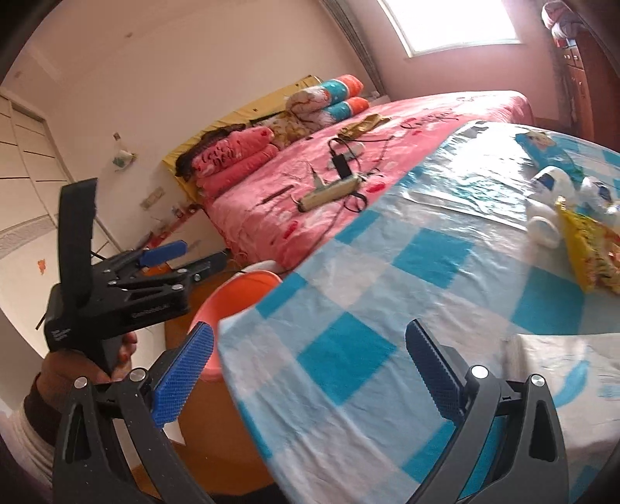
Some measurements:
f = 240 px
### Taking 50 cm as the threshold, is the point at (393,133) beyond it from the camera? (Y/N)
Y

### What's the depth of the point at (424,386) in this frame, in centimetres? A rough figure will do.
12 cm

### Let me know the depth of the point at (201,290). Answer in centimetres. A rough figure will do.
165 cm

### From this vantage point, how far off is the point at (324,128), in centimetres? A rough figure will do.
183 cm

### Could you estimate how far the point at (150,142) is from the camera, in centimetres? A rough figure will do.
161 cm

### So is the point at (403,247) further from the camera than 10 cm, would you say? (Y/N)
Y

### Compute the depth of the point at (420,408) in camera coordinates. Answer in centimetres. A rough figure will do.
11 cm

